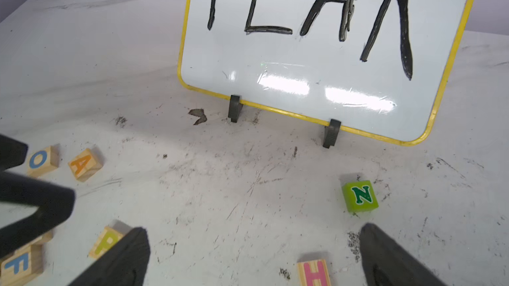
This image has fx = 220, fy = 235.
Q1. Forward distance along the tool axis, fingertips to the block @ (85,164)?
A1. 17 centimeters

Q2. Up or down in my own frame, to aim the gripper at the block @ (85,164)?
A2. down

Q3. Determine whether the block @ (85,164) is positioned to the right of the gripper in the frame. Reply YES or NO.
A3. NO

